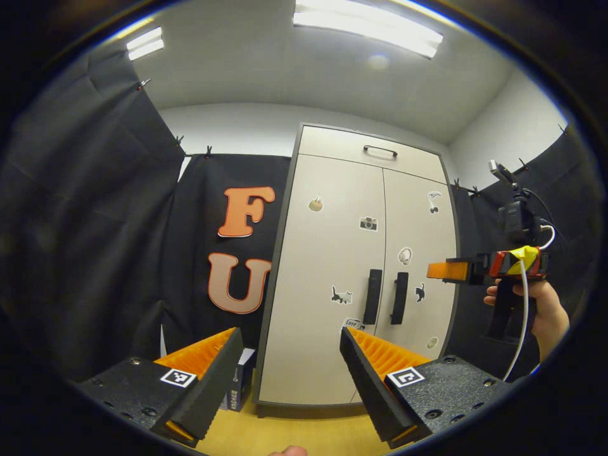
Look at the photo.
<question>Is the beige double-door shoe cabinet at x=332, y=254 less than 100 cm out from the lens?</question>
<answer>yes</answer>
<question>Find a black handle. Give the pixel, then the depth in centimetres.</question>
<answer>x=380, y=151, 60.0 cm</answer>
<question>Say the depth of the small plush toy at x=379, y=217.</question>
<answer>not in the image</answer>
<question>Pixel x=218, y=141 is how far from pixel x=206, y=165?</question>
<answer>~107.5 cm</answer>
